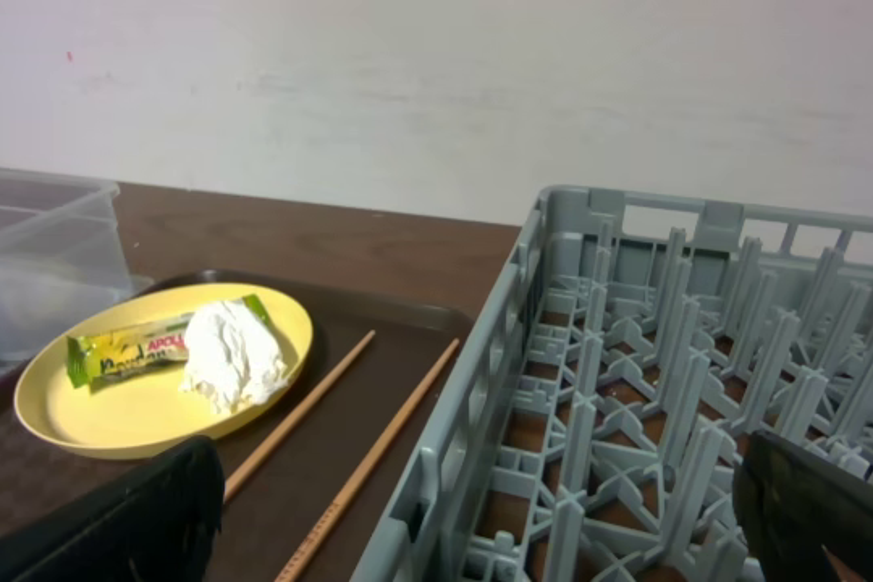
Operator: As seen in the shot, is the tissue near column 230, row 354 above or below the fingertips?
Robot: above
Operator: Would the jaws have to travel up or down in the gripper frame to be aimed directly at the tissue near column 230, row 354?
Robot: down
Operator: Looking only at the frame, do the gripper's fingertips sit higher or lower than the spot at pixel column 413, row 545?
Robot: higher
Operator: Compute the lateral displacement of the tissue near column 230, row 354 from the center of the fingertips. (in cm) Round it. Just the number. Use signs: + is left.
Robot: +16
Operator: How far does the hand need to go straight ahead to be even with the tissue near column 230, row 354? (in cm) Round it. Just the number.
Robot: 23
